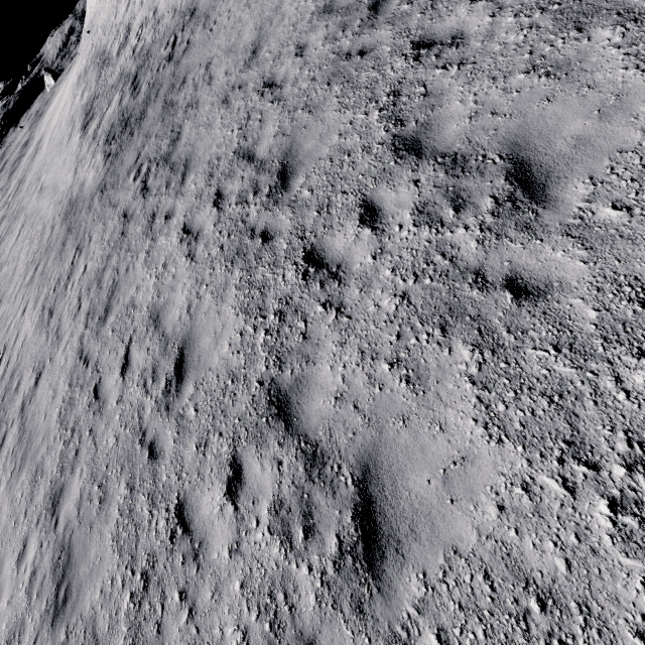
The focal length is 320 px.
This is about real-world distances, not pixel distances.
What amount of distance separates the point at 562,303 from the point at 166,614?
583 cm

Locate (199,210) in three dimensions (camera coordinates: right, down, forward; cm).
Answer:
(-288, -262, 752)

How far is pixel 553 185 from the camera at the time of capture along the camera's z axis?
3.44 m

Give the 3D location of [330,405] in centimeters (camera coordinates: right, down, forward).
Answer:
(9, 101, 391)

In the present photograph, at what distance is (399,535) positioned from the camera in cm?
304

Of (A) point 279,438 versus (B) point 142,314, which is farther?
(B) point 142,314

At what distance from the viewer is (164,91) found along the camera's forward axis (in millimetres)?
12422

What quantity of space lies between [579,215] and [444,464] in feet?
9.13

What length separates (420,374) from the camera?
346 cm

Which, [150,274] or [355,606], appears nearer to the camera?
[355,606]

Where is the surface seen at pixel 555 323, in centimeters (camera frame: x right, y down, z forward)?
(216, 0, 298)

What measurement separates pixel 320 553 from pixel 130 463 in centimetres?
397

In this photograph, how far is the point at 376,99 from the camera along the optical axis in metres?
5.52

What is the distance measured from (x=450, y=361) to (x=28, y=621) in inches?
324

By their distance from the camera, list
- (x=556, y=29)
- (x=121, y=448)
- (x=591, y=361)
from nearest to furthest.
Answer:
(x=591, y=361) → (x=556, y=29) → (x=121, y=448)

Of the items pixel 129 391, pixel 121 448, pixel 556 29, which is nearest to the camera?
pixel 556 29

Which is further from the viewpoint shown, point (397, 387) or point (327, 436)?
point (327, 436)

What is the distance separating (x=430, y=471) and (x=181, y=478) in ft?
12.0

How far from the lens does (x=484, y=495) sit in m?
2.81

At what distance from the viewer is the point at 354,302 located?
4.25m

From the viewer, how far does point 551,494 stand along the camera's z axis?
258 centimetres

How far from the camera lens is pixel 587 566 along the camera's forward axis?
2344 mm

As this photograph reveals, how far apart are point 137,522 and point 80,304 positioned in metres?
7.16
